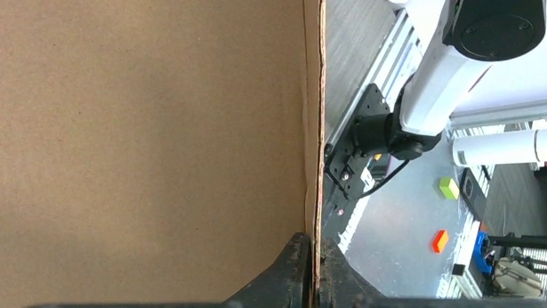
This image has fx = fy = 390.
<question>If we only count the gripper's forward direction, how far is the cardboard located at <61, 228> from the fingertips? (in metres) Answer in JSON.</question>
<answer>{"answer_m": 0.096}</answer>
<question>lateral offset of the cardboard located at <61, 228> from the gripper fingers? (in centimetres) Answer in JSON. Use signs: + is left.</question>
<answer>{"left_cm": 20.6}</answer>
